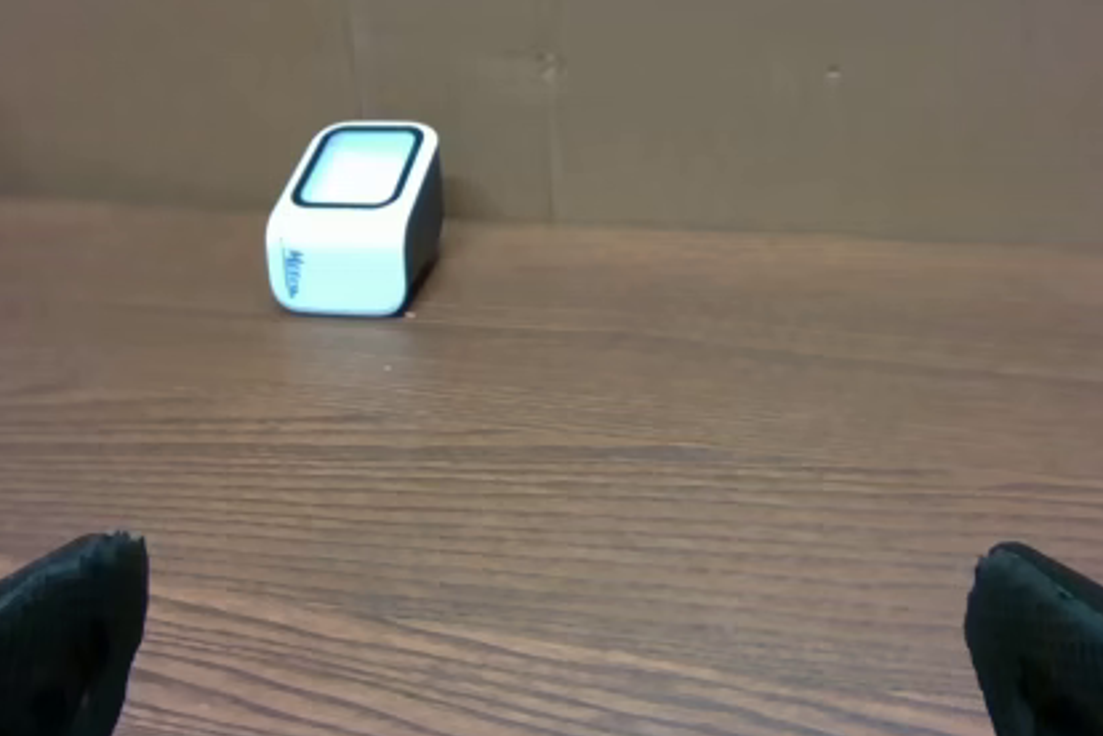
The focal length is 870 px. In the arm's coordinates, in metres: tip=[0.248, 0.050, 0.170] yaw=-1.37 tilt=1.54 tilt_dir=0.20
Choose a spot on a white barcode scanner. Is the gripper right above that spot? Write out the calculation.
White barcode scanner: pixel (358, 214)
Going straight down, the gripper lands: below the image
Error right in the image: about -0.128 m
Error up in the image: about 0.405 m
Image right, in the arm's axes = (cos(yaw), sin(yaw)) = (cos(-1.37), sin(-1.37)) = (0.199, -0.980)
Image up, in the arm's axes = (-sin(yaw), cos(yaw)) = (0.980, 0.199)
Move = error right * image right + error up * image up = -0.128 * (0.199, -0.980) + 0.405 * (0.980, 0.199) = (0.371, 0.206) m
New position = tip + move = (0.248, 0.050) + (0.371, 0.206) = (0.619, 0.256) m
Length of the move = sqrt(0.371^2 + 0.206^2) = 0.424 m
Lined up (within 0.02 m)? 0.424 >= 0.02, so no
